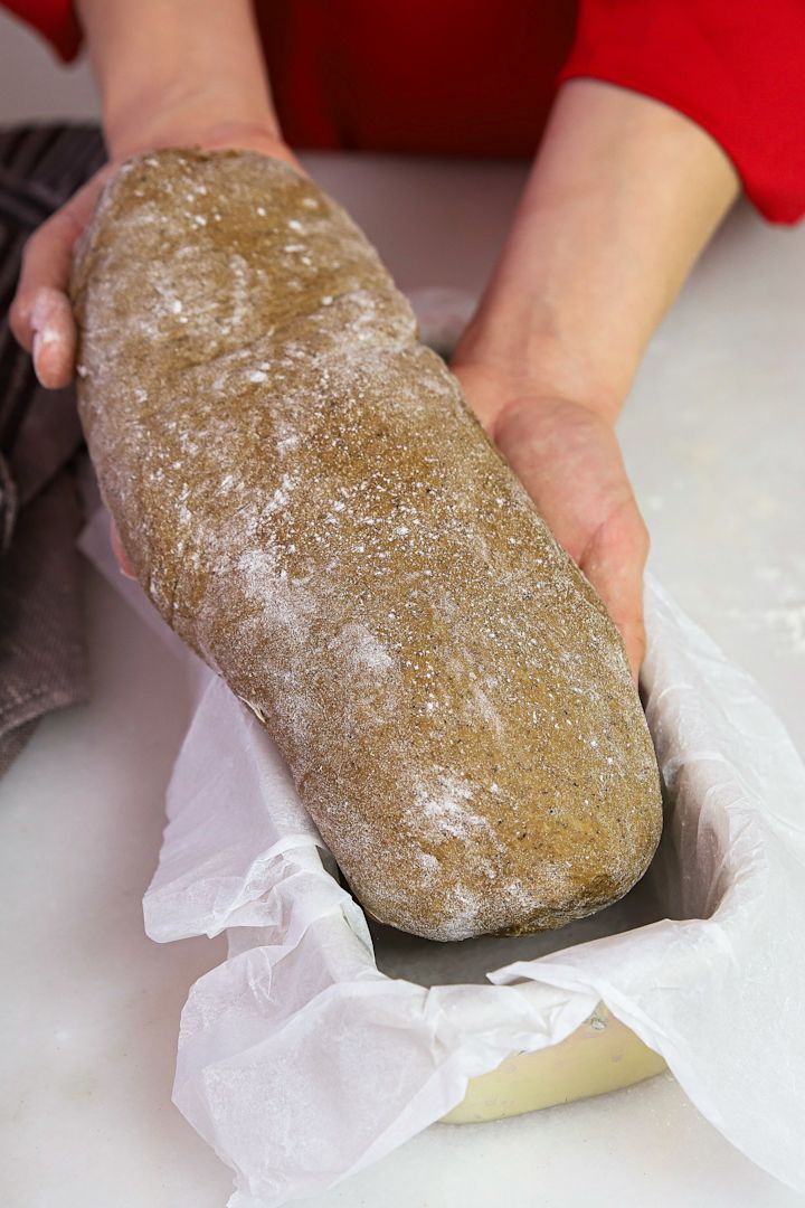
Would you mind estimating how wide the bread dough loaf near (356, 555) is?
107 millimeters
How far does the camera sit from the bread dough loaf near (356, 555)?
555 millimeters
